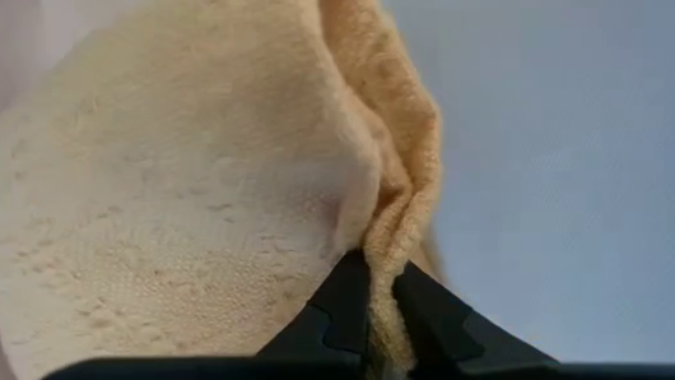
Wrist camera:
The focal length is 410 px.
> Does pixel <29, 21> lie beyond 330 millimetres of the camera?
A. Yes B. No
B
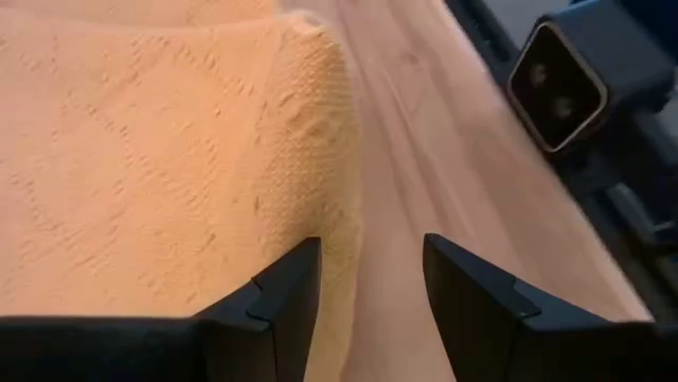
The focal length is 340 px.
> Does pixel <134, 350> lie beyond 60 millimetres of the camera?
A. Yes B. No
B
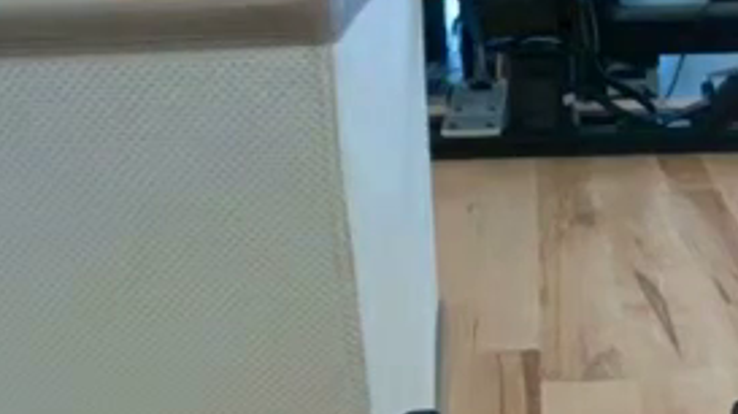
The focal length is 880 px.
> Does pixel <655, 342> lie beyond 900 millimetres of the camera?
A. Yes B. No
B
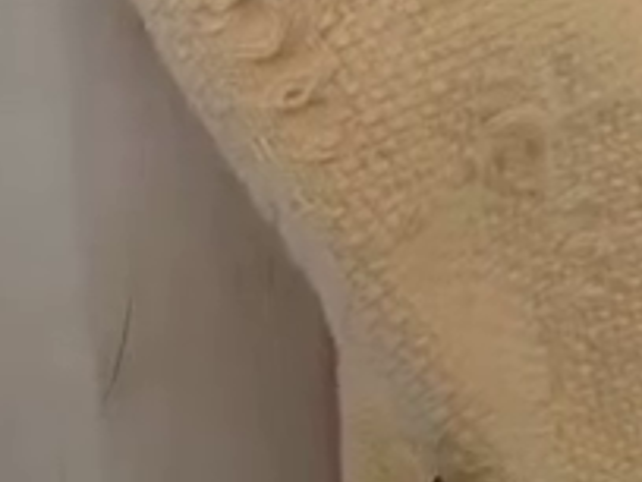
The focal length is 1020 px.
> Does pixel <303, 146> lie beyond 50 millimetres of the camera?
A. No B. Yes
B
